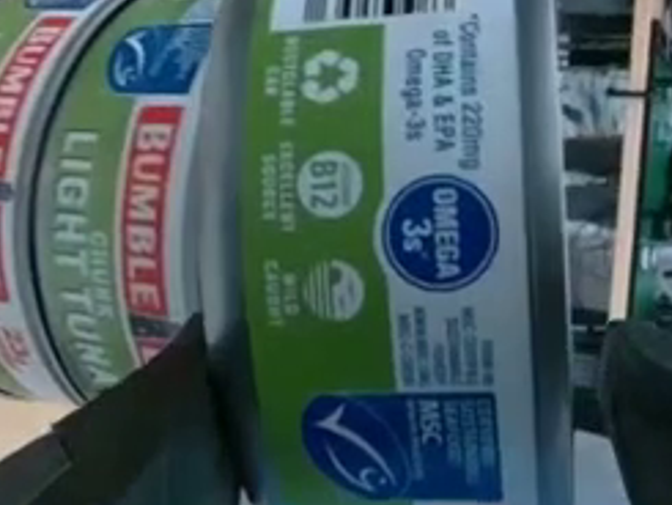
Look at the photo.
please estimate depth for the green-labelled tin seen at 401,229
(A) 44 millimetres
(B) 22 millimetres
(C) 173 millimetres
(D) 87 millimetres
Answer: D
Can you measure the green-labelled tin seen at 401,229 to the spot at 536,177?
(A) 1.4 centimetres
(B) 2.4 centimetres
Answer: A
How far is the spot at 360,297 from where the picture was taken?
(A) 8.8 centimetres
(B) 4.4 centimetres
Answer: A
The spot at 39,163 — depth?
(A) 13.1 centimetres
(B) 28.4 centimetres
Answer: A
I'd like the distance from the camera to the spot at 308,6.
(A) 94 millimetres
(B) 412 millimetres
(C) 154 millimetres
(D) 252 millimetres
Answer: A
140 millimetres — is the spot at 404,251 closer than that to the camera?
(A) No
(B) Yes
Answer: B
